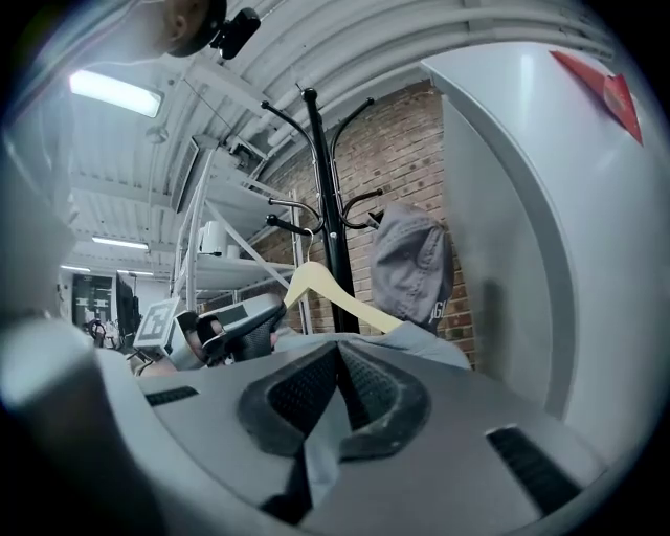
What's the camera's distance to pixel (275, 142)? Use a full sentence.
In camera coordinates, pixel (275, 142) has a depth of 1.049 meters.
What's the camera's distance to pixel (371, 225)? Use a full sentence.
In camera coordinates, pixel (371, 225) has a depth of 0.277 meters.
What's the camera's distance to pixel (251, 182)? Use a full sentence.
In camera coordinates, pixel (251, 182) has a depth of 0.793 meters.
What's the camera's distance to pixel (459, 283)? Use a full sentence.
In camera coordinates, pixel (459, 283) has a depth of 0.551 meters.
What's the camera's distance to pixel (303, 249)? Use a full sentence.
In camera coordinates, pixel (303, 249) has a depth of 1.071 meters.
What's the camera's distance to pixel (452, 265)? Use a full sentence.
In camera coordinates, pixel (452, 265) has a depth of 0.200 meters.
